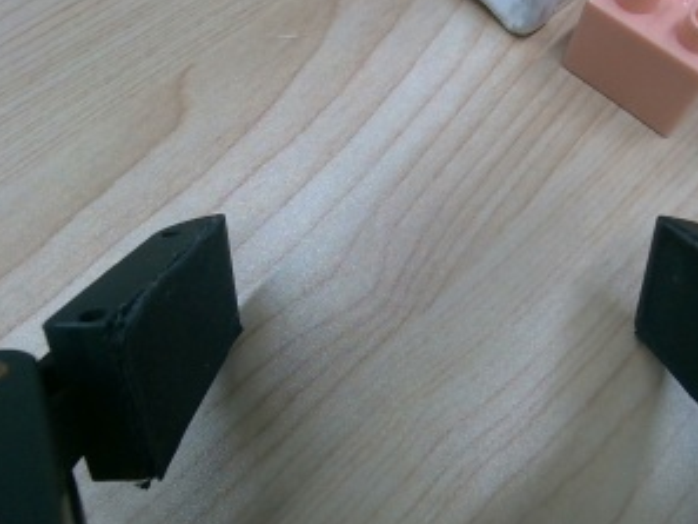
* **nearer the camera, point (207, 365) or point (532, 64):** point (207, 365)
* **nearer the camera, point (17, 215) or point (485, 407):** point (485, 407)
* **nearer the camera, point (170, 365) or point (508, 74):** point (170, 365)
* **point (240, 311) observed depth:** 105 millimetres
